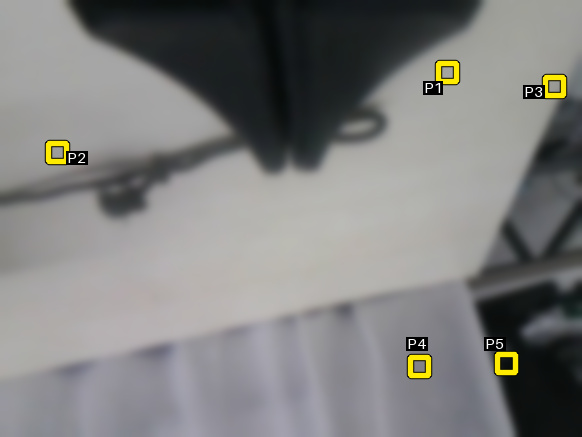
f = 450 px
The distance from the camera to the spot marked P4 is 24.8 inches.
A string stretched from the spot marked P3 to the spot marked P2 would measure 16.1 inches.
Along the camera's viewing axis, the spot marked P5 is 31.9 inches out.
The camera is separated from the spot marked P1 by 13.8 inches.
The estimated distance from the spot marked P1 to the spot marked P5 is 25.0 inches.
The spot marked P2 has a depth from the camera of 13.6 inches.
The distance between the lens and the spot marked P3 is 15.1 inches.
